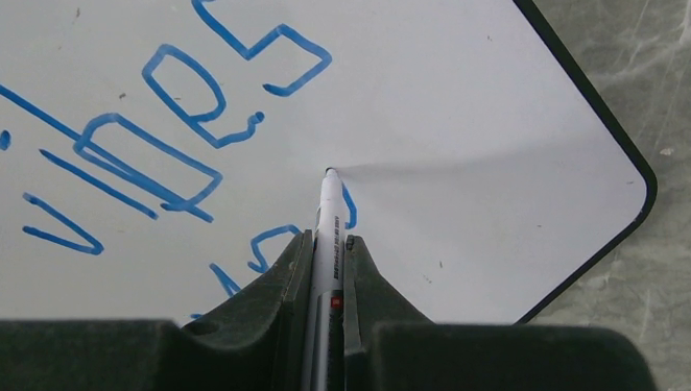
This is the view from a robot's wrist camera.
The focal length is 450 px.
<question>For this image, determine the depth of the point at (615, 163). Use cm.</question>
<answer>21.7 cm, roughly.</answer>
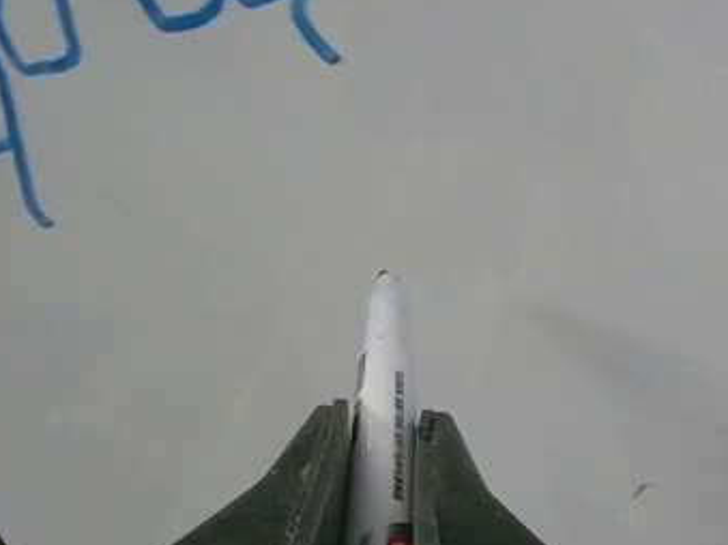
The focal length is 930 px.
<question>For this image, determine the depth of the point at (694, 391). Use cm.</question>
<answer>24.9 cm, roughly.</answer>
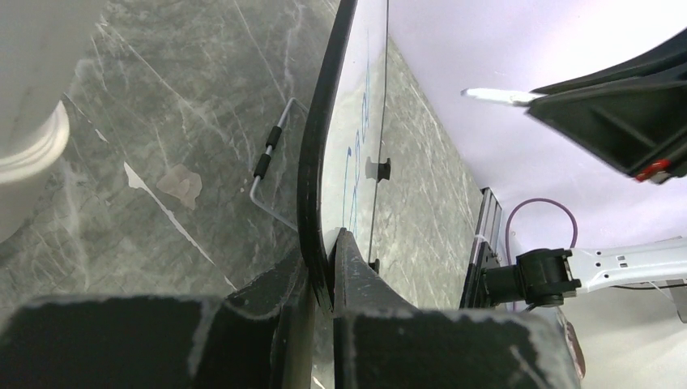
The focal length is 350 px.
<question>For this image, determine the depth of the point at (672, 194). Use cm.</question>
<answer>69.7 cm, roughly.</answer>
